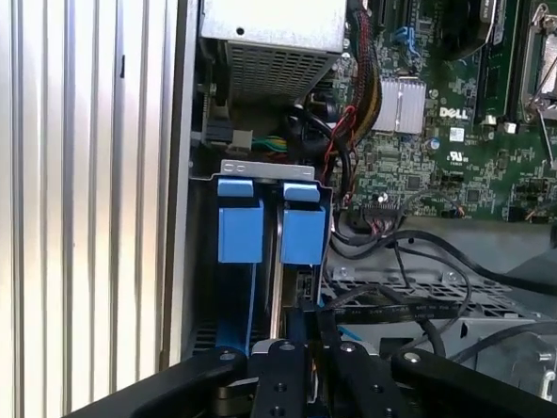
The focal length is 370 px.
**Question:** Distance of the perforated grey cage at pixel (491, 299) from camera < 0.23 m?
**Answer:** No

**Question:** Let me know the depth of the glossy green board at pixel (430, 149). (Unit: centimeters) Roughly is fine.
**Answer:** 32 cm.

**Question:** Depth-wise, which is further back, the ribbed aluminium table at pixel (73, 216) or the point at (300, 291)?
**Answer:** The ribbed aluminium table at pixel (73, 216) is the more distant one.

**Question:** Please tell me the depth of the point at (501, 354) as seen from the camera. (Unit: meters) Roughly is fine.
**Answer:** The depth is 0.24 m.

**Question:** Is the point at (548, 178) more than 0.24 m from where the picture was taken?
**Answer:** Yes

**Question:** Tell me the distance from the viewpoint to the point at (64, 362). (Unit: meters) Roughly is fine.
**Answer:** Estimated at 0.32 m.

